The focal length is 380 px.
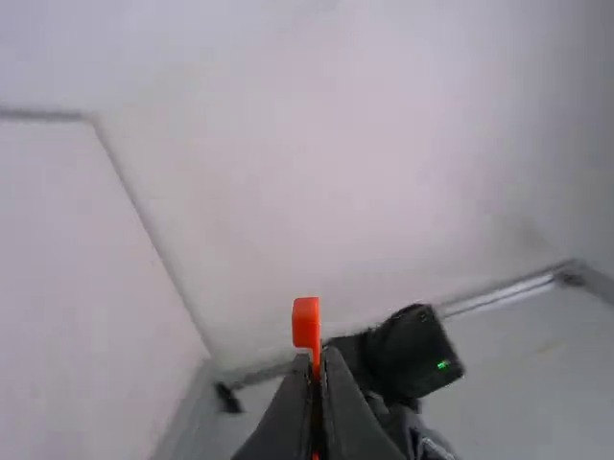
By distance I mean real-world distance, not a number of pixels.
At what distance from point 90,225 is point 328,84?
1.990 feet

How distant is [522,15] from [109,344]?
1.107m

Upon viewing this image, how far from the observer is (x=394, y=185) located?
930 mm

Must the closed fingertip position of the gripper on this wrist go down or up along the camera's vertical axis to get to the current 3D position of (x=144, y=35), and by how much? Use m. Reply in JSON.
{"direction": "up", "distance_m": 0.379}

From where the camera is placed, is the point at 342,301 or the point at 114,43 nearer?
the point at 114,43

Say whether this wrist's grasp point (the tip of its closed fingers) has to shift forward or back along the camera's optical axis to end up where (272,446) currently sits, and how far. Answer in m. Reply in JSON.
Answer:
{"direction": "back", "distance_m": 0.040}

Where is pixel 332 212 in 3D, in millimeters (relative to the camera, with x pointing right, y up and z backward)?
(43, 54, -954)

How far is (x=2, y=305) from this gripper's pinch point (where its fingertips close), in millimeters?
635

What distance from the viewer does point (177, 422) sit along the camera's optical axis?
31.53 inches

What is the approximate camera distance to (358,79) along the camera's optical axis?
86.6 cm

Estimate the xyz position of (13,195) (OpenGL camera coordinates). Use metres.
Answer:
(-0.502, 0.064, -0.617)

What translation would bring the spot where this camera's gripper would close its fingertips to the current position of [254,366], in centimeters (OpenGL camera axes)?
(-16.9, -33.6, -94.7)

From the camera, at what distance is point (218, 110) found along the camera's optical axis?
89.6cm

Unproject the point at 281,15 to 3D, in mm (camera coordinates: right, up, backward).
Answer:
(-72, 468, -797)

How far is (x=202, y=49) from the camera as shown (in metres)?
0.813

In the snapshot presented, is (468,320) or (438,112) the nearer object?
(438,112)

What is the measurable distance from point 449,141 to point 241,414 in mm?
916

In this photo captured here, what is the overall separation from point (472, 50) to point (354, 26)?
0.897 ft

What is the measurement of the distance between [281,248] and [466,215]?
1.577ft

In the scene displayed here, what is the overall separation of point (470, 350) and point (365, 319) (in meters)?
0.295

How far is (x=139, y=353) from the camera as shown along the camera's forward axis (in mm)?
787

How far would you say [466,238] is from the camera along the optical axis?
0.962 meters

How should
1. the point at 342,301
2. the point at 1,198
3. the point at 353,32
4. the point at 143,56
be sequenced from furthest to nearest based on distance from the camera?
the point at 342,301 → the point at 353,32 → the point at 143,56 → the point at 1,198

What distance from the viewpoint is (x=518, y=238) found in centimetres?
96.0

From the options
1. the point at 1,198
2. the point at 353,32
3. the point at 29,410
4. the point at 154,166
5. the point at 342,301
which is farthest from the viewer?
the point at 342,301

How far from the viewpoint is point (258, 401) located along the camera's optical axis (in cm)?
107.5

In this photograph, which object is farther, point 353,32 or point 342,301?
point 342,301
